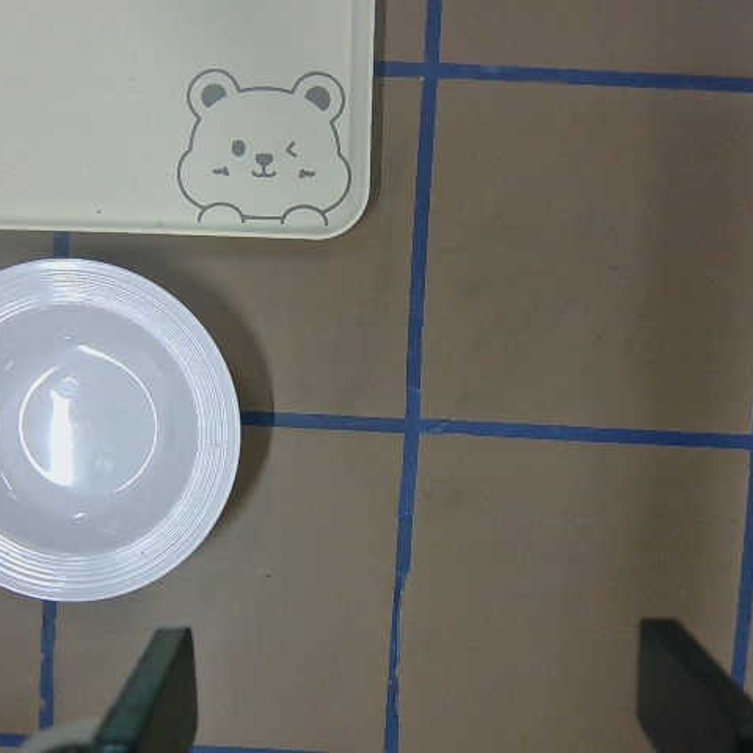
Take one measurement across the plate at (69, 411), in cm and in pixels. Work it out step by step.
Actual size ~ 22.2 cm
Edges: (69, 259), (69, 600)
Size in pixels = 600 - 259 = 341 px
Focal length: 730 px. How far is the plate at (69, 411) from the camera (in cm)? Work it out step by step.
Depth = focal length * actual size / size in pixels = 730 * 22.2 / 341 = 47.5 cm
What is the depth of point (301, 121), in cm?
48.9
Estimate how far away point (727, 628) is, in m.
0.51
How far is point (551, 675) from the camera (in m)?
0.51
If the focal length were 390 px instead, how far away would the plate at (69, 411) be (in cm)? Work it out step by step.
Depth = focal length * actual size / size in pixels = 390 * 22.2 / 341 = 25.4 cm
